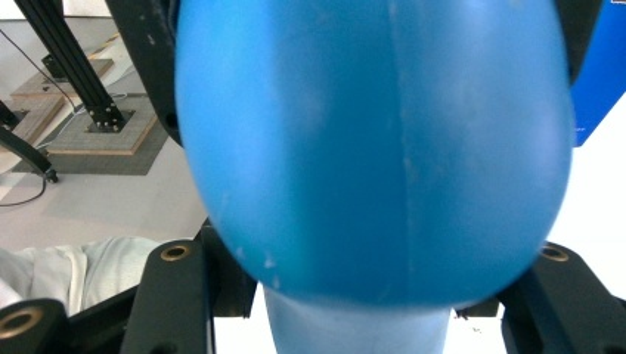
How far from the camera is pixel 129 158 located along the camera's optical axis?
1.40 metres

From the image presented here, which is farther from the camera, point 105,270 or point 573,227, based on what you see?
point 105,270

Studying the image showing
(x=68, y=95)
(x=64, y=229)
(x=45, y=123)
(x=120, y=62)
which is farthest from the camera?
(x=120, y=62)

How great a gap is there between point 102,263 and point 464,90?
489mm

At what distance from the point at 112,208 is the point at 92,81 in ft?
1.94

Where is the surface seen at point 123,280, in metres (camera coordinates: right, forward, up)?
(-0.238, 0.401, -0.132)

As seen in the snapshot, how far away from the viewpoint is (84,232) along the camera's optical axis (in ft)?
3.75

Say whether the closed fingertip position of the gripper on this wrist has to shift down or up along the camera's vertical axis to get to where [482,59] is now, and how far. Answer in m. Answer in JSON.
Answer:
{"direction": "up", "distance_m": 0.024}

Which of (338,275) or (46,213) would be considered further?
(46,213)

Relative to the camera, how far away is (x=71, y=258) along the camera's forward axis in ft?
1.34

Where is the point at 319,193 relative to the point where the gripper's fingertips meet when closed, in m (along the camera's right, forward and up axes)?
(-0.008, -0.064, 0.004)

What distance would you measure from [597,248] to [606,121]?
21.1 centimetres

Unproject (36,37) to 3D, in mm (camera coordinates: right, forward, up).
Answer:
(-1925, 2223, 969)

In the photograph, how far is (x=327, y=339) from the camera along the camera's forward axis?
70 millimetres

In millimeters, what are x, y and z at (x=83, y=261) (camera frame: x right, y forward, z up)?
(-295, 410, -110)

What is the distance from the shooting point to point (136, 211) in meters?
1.19

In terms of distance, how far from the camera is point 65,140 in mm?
1473

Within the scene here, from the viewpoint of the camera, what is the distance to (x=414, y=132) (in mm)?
46

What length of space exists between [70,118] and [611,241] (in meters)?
2.01

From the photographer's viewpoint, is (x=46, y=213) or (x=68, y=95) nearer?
(x=46, y=213)

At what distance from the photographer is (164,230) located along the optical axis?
112.6 cm

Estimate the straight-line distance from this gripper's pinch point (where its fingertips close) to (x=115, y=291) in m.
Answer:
0.40

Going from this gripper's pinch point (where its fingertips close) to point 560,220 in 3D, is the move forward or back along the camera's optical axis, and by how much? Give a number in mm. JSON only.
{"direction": "forward", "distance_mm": 191}

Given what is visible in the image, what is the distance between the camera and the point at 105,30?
238.3 cm

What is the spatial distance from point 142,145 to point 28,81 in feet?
3.59

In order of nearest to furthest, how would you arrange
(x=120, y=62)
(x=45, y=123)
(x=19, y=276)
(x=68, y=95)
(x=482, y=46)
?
1. (x=482, y=46)
2. (x=19, y=276)
3. (x=45, y=123)
4. (x=68, y=95)
5. (x=120, y=62)

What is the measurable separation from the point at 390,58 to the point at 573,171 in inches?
15.84
